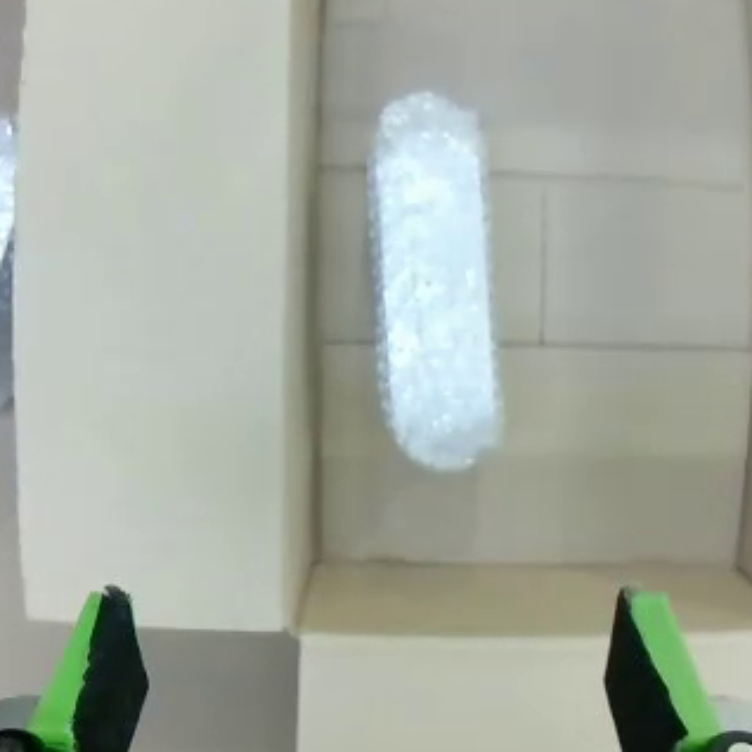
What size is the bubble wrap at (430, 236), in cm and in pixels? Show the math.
Physical size ≈ 17.1 cm
Endpoints: (421, 95), (445, 468)
Size in pixels = √((445 − 421)² + (468 − 95)²) = 374 px
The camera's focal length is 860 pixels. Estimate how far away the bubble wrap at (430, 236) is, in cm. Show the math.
Depth = focal length × physical size ÷ size in pixels = 860 × 17.1 ÷ 374 = 39.3 cm
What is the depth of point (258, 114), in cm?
35.3
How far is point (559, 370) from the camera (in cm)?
45.3
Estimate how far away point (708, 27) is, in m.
0.430
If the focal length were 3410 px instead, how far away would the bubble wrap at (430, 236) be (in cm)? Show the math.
Depth = focal length × physical size ÷ size in pixels = 3410 × 17.1 ÷ 374 = 155.9 cm
